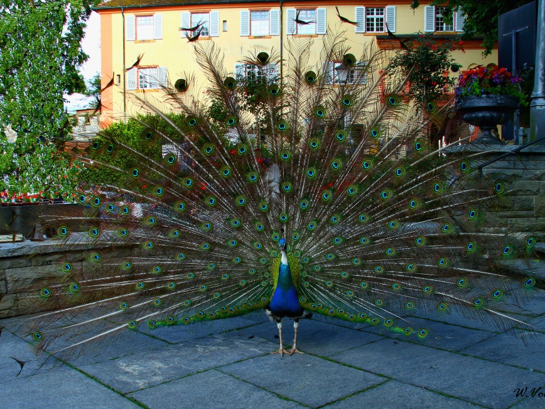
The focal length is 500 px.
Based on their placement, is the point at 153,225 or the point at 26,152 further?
the point at 26,152

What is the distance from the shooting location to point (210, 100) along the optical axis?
4.32m

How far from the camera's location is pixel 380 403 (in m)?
3.14

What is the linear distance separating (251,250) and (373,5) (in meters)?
25.6

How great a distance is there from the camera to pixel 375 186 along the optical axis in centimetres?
412

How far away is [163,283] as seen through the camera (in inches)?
155

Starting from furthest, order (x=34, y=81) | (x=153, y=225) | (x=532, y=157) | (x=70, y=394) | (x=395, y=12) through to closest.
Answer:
(x=395, y=12) → (x=34, y=81) → (x=532, y=157) → (x=153, y=225) → (x=70, y=394)

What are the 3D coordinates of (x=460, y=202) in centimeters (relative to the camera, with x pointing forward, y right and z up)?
(397, 149, 1)

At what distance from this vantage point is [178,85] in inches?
164

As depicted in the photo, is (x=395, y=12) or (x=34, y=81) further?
(x=395, y=12)

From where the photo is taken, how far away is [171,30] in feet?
91.3

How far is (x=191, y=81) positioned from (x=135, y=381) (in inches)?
95.5

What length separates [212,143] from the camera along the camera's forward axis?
4185mm

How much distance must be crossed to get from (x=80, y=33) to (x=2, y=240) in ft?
52.2

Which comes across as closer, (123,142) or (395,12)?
(123,142)

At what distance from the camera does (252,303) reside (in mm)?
3927

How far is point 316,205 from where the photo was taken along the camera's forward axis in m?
4.15

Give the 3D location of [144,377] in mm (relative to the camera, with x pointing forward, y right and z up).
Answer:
(3663, -937, -1265)

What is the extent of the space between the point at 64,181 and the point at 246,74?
5138 mm

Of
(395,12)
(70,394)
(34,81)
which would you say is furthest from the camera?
(395,12)

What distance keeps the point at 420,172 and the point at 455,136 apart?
487mm

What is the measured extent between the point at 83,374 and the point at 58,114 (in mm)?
15342

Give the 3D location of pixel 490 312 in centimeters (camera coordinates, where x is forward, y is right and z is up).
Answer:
(365, 159, -79)
